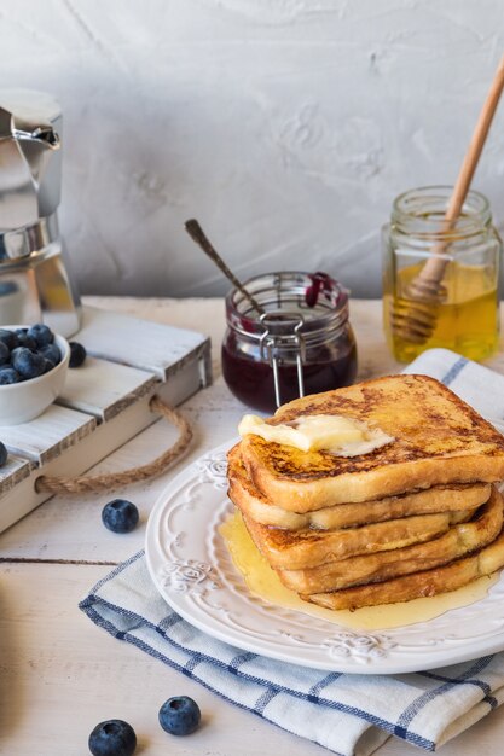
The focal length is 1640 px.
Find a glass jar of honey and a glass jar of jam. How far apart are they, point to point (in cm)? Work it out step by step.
Glass jar of honey: pixel (451, 274), depth ≈ 92.8 cm
Glass jar of jam: pixel (288, 339), depth ≈ 87.7 cm
Offset across the image ≈ 10.1 cm
Depth offset = 92.8 - 87.7 = 5.1 cm
Total distance = √(offset across the image² + depth offset²) = √(10.1² + 5.1²) = 11.3 cm
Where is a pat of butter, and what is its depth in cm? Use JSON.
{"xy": [318, 434], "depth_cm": 74.2}
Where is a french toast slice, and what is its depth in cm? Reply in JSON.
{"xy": [348, 510], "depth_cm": 71.4}
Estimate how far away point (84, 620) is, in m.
0.76
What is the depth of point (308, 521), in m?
0.72
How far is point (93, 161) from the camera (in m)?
1.05
